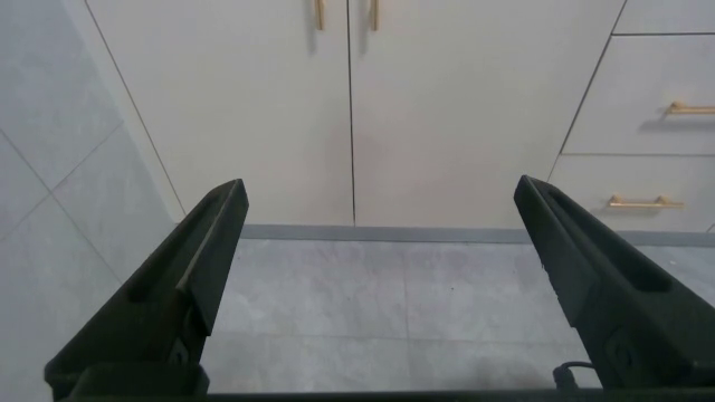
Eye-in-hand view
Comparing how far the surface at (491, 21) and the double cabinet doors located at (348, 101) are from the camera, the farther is the double cabinet doors located at (348, 101).
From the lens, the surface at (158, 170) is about 779 mm away.
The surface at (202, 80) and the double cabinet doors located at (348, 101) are 259 mm apart.
